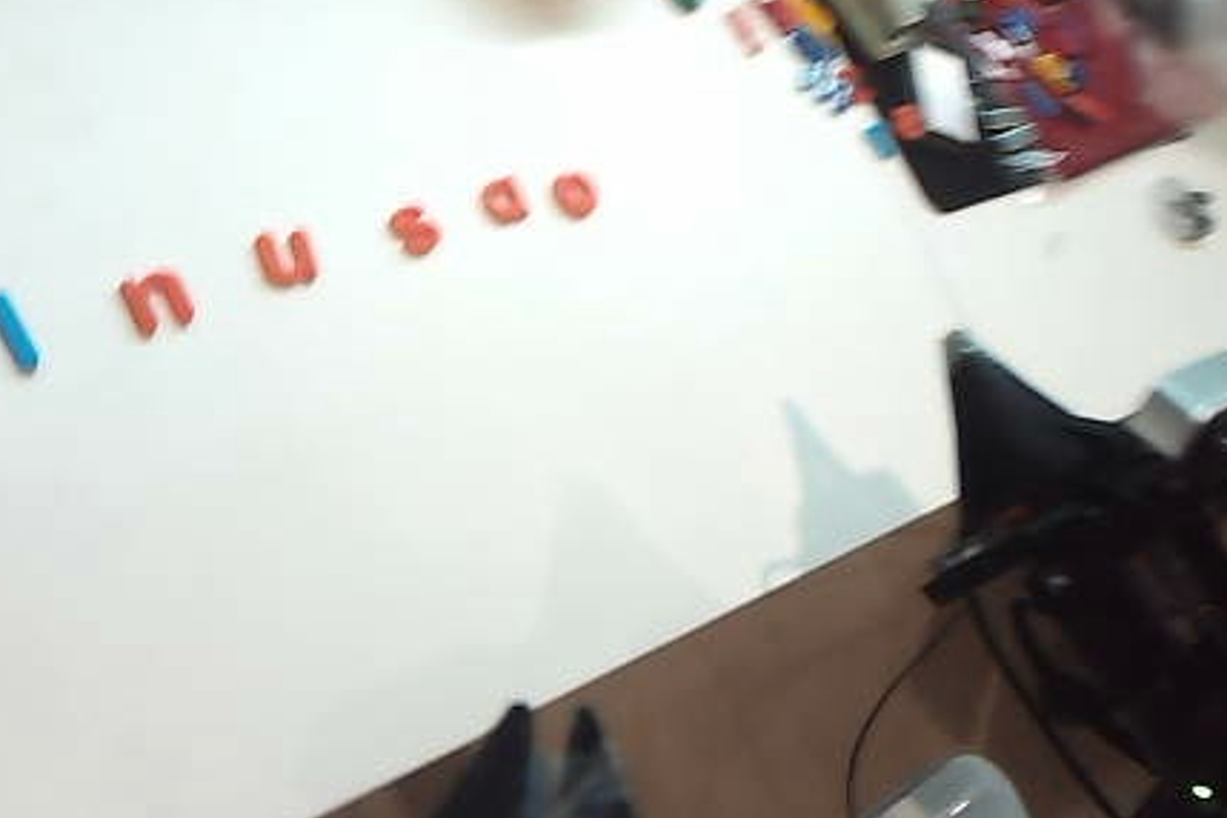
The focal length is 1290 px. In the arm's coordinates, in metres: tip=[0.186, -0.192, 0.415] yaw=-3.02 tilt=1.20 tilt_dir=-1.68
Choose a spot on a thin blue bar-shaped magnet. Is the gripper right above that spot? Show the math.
Thin blue bar-shaped magnet: at (15, 338)
Where the gripper would land: below the picture
Offset right in the picture ≈ -0.044 m
Offset up in the picture ≈ 0.220 m
Picture right, in the arm's axes = (cos(yaw), sin(yaw)) = (cos(-3.02), sin(-3.02)) = (-0.993, -0.121)
Picture up, in the arm's axes = (-sin(yaw), cos(yaw)) = (0.121, -0.993)
Move = offset right × picture right + offset up × picture up = -0.044 × (-0.993, -0.121) + 0.220 × (0.121, -0.993) = (0.070, -0.213) m
New position = tip + move = (0.186, -0.192) + (0.070, -0.213) = (0.256, -0.405) m
Length of the move = √(0.070² + (-0.213)²) = 0.224 m
Lined up (within 0.02 m)? 0.224 ≥ 0.02, so no
